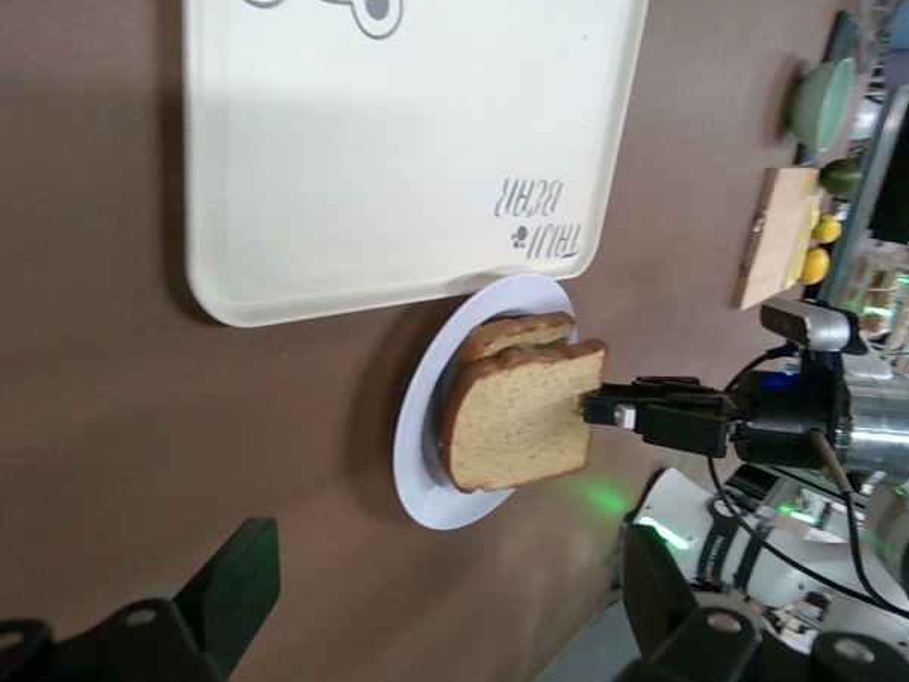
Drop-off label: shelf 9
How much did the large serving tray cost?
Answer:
The photo can't tell us what the tray cost.
The tray at pixel (378, 144) closer than 10 cm to the fingertips? Yes or no?
Answer:
no
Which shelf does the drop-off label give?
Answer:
Shelf 9
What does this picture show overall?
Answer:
A robot gripper is at a slice of bread on a plate beside a large pale tray on a brown table, with a bowl, a wooden board and yellow fruit in the background.
Camera distance of the plate at pixel (415, 463), in centimeters? Leave out the unit.
Answer:
42.2
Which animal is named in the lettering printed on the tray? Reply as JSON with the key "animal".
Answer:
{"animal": "bear"}
